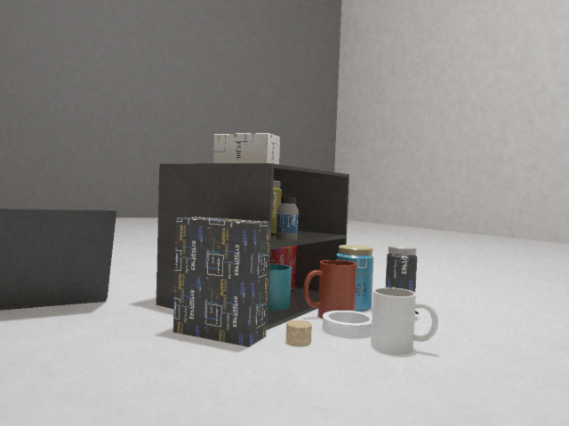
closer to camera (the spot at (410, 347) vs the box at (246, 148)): the spot at (410, 347)
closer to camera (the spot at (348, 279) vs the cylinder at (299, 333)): the cylinder at (299, 333)
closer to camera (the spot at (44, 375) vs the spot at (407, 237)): the spot at (44, 375)
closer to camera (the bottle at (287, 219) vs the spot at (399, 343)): the spot at (399, 343)
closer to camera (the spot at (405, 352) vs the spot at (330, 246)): the spot at (405, 352)
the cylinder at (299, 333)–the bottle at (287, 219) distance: 10.0 in
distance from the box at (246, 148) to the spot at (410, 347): 19.6 in
